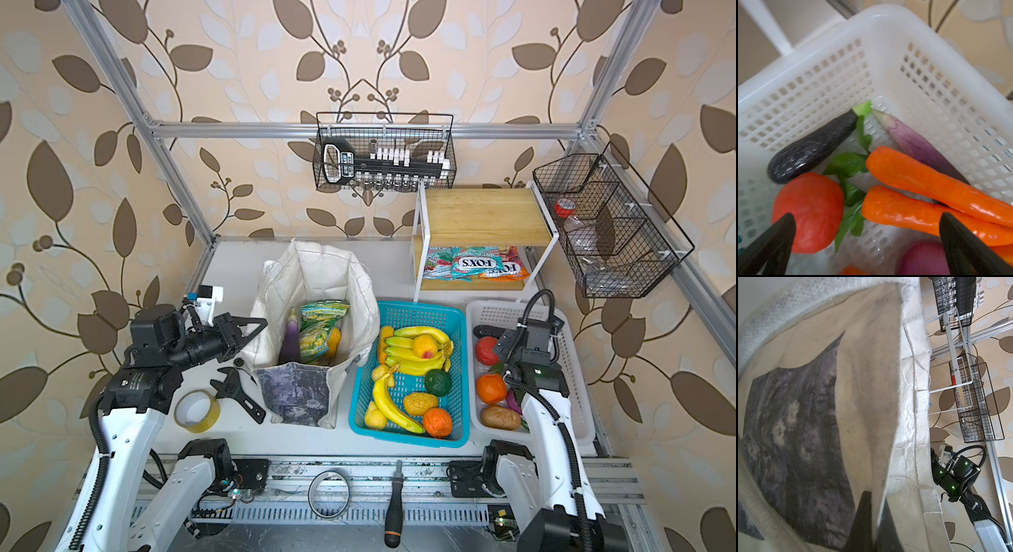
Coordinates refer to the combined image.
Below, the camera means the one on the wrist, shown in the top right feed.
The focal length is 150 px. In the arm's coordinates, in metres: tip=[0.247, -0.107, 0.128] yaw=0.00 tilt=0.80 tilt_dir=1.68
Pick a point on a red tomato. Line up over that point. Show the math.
Red tomato: at (809, 209)
Where the gripper would land: (873, 208)
Gap right in the picture ≈ -0.059 m
Gap up in the picture ≈ 0.001 m
Picture right, in the arm's axes = (cos(yaw), sin(yaw)) = (cos(0.00), sin(0.00)) = (1.000, 0.000)
Picture up, in the arm's axes = (-sin(yaw), cos(yaw)) = (0.000, 1.000)
Move = gap right × picture right + gap up × picture up = -0.059 × (1.000, 0.000) + 0.001 × (0.000, 1.000) = (-0.059, 0.001) m
Target = tip + move = (0.247, -0.107) + (-0.059, 0.001) = (0.188, -0.106) m
Length of the move = √((-0.059)² + 0.001²) = 0.059 m
Lined up to begin with (within 0.02 m)? 0.059 ≥ 0.02, so no
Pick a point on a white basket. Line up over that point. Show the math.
White basket: at (809, 78)
Where the gripper would land: (873, 208)
Gap right in the picture ≈ -0.065 m
Gap up in the picture ≈ 0.123 m
Picture right, in the arm's axes = (cos(yaw), sin(yaw)) = (cos(0.00), sin(0.00)) = (1.000, 0.000)
Picture up, in the arm's axes = (-sin(yaw), cos(yaw)) = (0.000, 1.000)
Move = gap right × picture right + gap up × picture up = -0.065 × (1.000, 0.000) + 0.123 × (0.000, 1.000) = (-0.065, 0.123) m
Target = tip + move = (0.247, -0.107) + (-0.065, 0.123) = (0.182, 0.016) m
Length of the move = √((-0.065)² + 0.123²) = 0.139 m
Lined up to begin with (within 0.02 m)? 0.139 ≥ 0.02, so no
